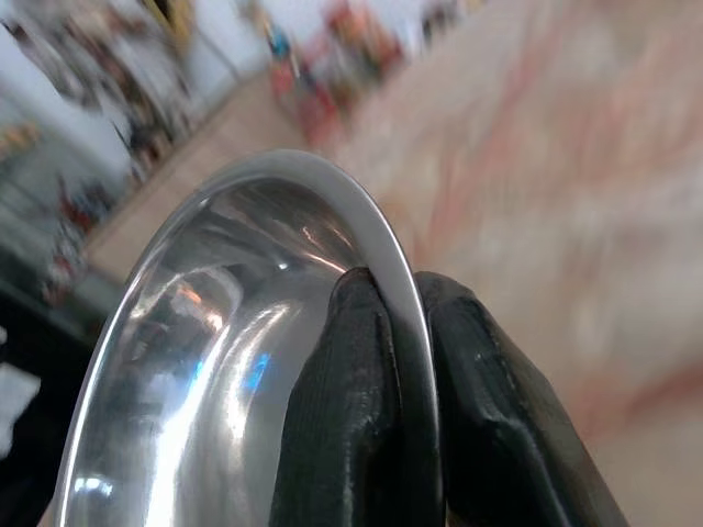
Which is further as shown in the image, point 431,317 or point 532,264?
point 532,264

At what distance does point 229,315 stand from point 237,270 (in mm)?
20

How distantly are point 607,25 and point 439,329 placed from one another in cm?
40.5

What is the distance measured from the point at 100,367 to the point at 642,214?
23.4 centimetres

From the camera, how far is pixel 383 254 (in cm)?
8.1

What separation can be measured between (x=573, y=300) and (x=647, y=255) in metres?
0.033

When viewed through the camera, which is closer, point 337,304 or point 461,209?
point 337,304

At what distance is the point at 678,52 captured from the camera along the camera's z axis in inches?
10.39

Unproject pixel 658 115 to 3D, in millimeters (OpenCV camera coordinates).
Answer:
(160, -76, 233)

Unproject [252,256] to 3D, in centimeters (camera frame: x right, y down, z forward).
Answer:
(-3.7, -0.1, 15.9)

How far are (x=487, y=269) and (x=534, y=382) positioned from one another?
181mm

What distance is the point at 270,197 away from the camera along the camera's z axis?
0.430ft

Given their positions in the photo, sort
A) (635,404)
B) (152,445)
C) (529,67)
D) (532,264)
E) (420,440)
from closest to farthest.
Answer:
(420,440), (635,404), (152,445), (532,264), (529,67)

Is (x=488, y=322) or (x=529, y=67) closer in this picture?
(x=488, y=322)

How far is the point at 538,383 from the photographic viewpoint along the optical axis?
62mm

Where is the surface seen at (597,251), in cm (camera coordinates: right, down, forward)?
(10.7, -0.4, 19.5)

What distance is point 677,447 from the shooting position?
124 millimetres

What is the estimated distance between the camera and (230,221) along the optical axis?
15.2cm

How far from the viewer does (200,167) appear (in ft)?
3.345

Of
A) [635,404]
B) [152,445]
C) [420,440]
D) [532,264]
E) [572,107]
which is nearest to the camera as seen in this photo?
[420,440]

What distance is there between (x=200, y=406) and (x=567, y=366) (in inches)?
5.53

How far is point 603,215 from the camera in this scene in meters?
0.208

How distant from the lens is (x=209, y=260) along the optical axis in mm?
167
